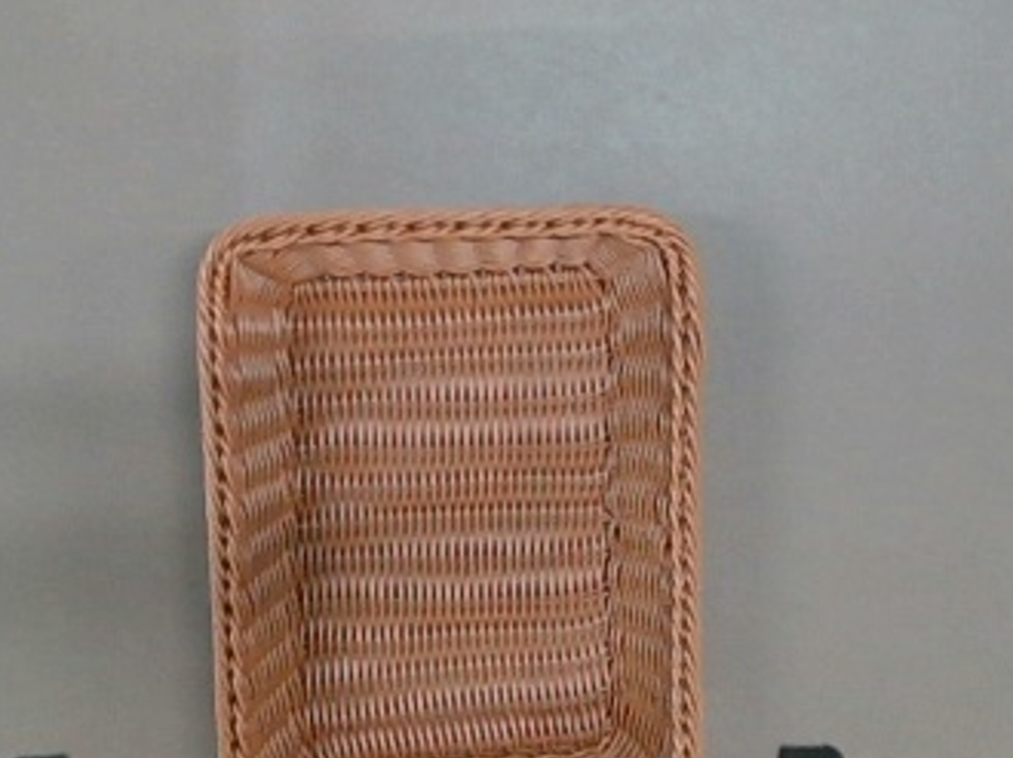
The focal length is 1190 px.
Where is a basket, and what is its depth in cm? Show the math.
Position in the image: (449, 397)
Edge pixels: (214, 549), (699, 536)
Size in the image = sqrt((699 - 214)^2 + (549 - 536)^2) = 485 px
Physical size ≈ 24.3 cm
Distance from the camera = focal length * physical size / size in the image = 1190 * 24.3 / 485 = 59.6 cm
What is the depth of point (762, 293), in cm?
63.8
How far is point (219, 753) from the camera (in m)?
0.61
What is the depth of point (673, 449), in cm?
58.9
